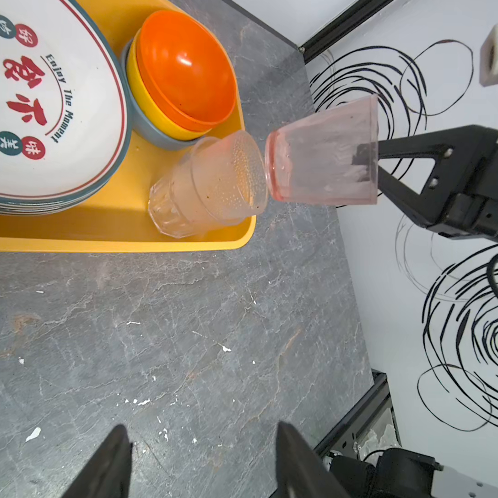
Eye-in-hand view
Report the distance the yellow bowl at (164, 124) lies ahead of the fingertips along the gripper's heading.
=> 27.2 centimetres.
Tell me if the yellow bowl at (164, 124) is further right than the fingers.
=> Nope
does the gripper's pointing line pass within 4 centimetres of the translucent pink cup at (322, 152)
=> Nope
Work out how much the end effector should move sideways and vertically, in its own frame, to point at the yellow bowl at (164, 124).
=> Shift 3.7 centimetres left and 6.5 centimetres up.
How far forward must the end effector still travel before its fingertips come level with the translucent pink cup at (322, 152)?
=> That'd be 18.0 centimetres.
